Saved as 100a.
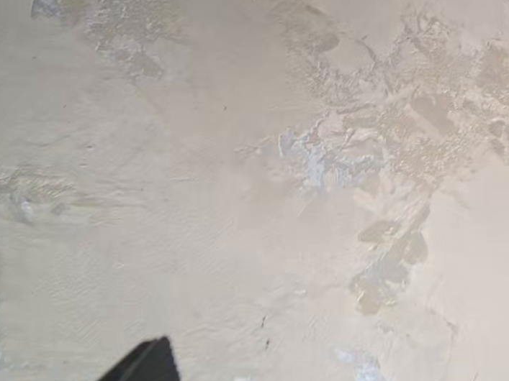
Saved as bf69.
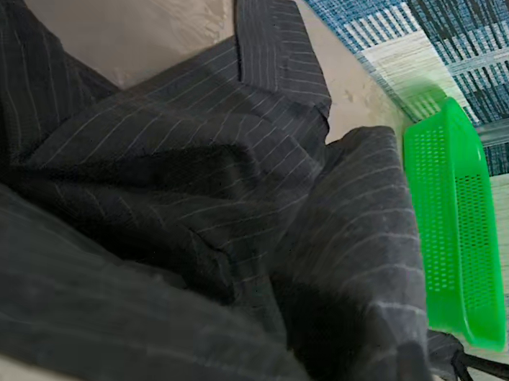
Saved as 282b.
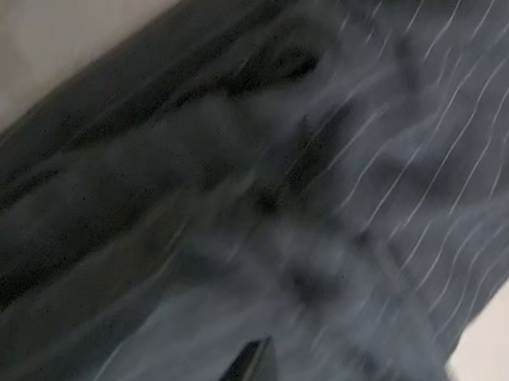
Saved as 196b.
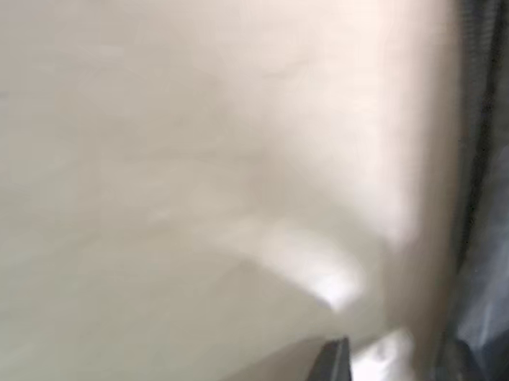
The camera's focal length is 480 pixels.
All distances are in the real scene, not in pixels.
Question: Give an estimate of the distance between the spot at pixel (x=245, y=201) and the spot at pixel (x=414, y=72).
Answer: approx. 4.0 cm

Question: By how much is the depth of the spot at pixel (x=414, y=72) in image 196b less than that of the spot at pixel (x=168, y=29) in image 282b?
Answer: 6.3 cm

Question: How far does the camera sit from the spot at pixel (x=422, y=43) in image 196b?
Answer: approx. 9.0 cm

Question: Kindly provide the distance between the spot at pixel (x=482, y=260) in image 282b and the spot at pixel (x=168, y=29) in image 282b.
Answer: approx. 16.3 cm

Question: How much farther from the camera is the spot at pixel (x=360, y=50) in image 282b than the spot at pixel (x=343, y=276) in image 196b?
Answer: 5.3 cm

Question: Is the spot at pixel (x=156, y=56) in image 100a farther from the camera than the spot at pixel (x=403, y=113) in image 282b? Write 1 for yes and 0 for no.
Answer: 1

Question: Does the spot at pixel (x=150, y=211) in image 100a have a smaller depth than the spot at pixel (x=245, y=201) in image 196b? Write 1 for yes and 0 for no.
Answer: 0

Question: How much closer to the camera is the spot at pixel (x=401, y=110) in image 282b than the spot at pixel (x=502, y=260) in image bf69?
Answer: 70.7 cm

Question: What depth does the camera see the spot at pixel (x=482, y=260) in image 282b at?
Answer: approx. 21.5 cm

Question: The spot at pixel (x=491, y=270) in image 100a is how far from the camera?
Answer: approx. 31.6 cm

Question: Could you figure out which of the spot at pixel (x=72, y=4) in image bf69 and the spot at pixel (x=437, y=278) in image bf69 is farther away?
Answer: the spot at pixel (x=437, y=278) in image bf69

